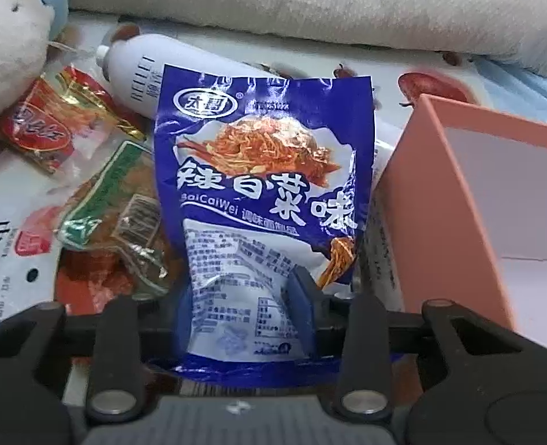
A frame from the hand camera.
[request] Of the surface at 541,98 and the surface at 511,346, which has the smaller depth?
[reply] surface at 511,346
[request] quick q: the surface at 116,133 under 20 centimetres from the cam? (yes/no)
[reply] No.
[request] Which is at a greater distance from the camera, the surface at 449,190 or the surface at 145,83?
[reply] surface at 145,83
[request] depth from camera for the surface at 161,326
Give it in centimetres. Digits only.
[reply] 8.8
